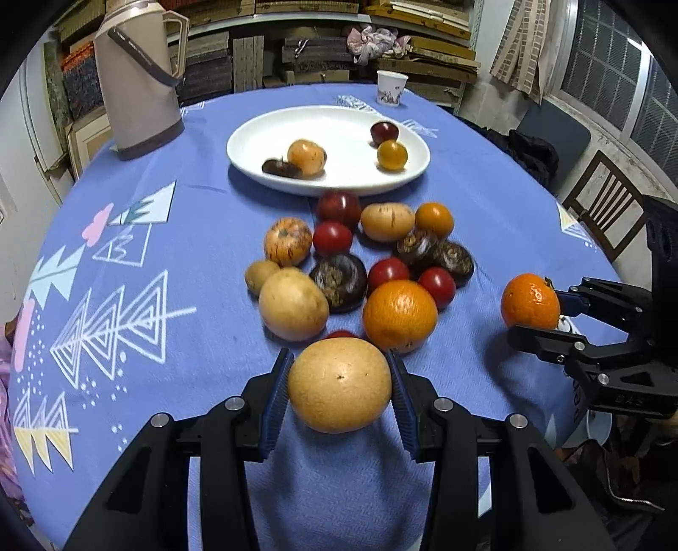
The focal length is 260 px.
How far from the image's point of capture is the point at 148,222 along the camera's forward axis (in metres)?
0.236

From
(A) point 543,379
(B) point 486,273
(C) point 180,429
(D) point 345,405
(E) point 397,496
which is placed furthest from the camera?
(B) point 486,273

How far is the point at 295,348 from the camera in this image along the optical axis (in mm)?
172

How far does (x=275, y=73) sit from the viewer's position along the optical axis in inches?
49.09

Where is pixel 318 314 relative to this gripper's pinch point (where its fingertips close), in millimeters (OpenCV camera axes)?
(-12, -20, 17)

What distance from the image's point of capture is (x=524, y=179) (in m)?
0.357

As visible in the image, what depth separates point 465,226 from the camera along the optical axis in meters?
0.258

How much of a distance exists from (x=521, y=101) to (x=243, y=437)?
1.855 metres

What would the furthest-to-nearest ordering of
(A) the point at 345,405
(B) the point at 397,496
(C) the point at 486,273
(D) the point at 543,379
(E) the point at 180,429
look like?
1. (C) the point at 486,273
2. (D) the point at 543,379
3. (B) the point at 397,496
4. (A) the point at 345,405
5. (E) the point at 180,429

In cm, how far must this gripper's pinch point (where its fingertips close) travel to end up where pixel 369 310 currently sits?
4.0

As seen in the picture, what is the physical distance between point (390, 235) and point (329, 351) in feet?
0.440

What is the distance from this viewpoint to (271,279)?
0.156m

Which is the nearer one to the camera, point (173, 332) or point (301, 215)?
point (173, 332)

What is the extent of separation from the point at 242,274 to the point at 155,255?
0.106 m

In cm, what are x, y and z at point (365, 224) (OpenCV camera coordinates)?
(2.1, -5.4, 21.5)

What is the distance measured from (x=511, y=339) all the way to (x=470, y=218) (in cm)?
17.9

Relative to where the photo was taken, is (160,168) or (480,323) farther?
(160,168)

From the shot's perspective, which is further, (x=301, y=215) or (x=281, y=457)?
(x=301, y=215)

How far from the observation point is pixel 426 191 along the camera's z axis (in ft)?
0.943

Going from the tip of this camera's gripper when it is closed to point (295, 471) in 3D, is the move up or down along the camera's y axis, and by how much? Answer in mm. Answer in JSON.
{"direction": "down", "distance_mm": 73}

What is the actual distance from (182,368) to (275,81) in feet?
5.291

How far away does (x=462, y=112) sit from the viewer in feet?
4.717

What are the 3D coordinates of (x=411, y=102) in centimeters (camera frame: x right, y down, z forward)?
(18.3, -48.0, 53.0)

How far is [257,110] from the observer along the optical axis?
0.437 metres

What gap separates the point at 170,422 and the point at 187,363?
10.8 cm

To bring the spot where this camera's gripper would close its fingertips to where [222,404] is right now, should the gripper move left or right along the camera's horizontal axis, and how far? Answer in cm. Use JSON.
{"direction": "left", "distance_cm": 4.0}

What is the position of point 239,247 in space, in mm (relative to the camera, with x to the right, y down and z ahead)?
(-90, -37, 220)
